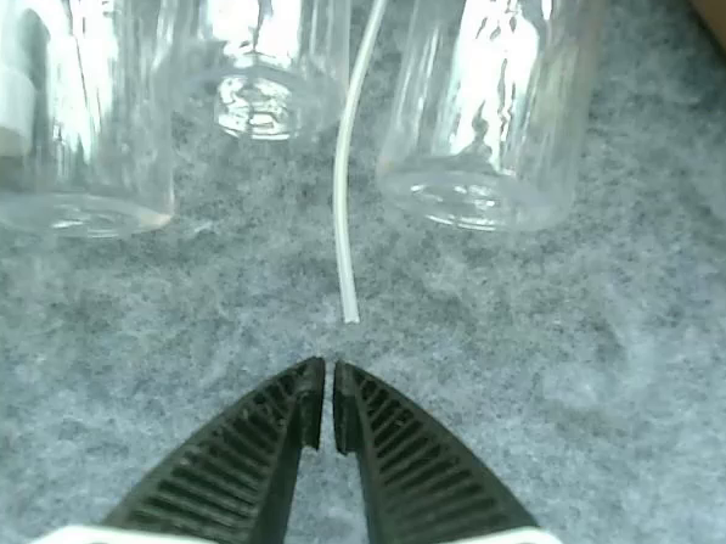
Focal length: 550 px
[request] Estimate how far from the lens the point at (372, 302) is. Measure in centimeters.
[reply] 13.6 cm
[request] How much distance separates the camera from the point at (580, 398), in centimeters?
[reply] 13.0 cm
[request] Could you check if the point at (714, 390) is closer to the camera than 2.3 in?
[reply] No
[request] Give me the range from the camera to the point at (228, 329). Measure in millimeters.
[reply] 137 mm
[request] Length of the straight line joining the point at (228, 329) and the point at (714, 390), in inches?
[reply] 4.6 in
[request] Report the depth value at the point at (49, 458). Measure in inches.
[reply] 5.3 in
